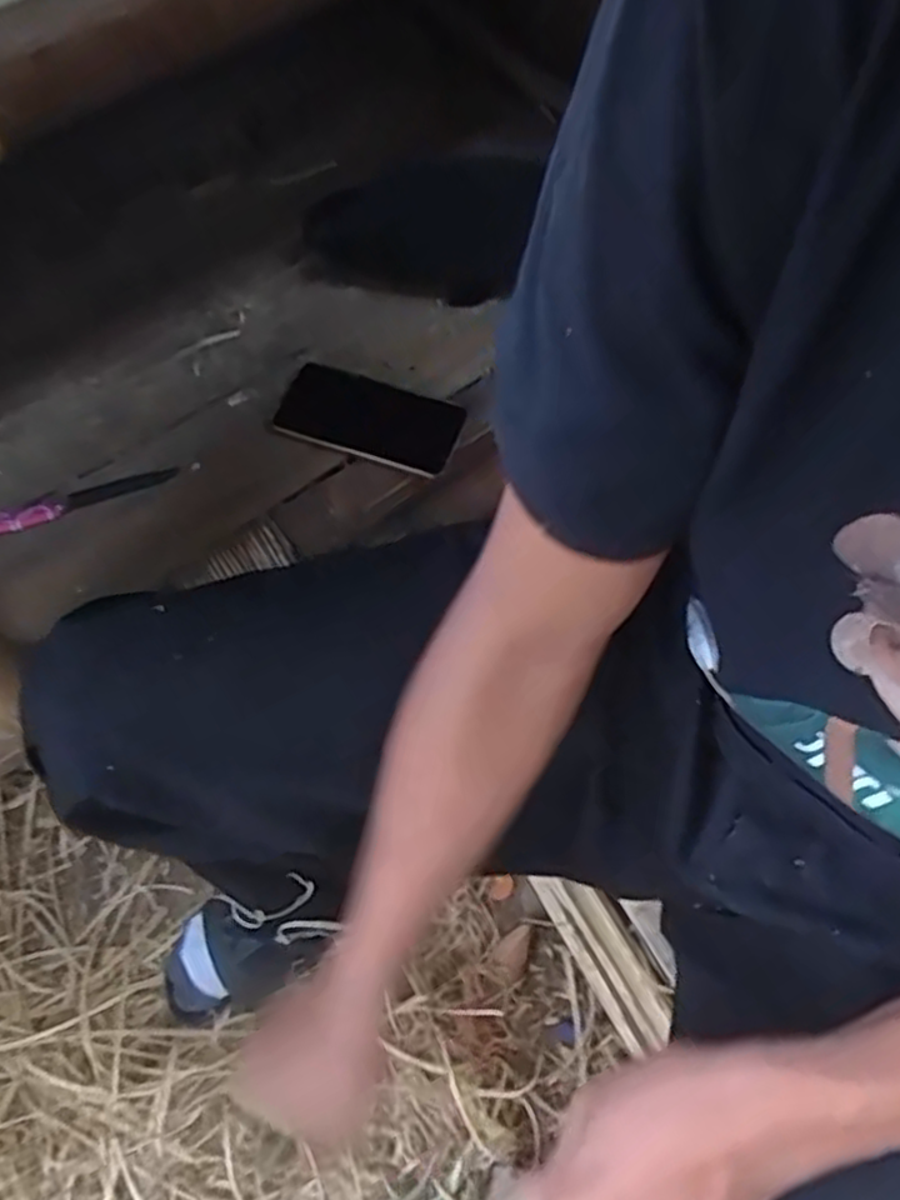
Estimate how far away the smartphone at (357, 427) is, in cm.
74.0
